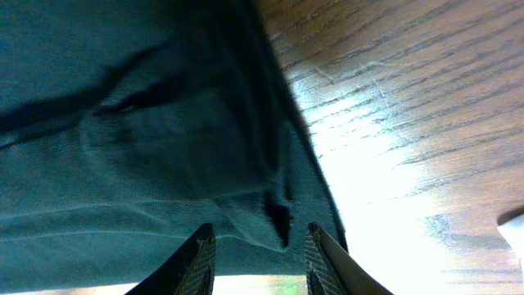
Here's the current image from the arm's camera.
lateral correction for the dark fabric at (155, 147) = left
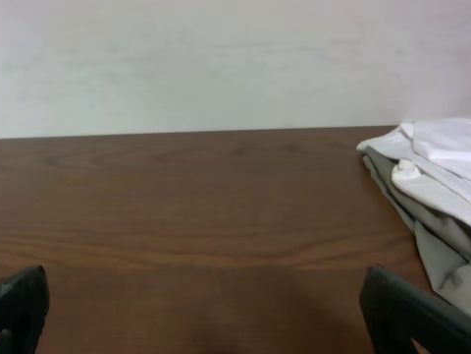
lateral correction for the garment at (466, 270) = right
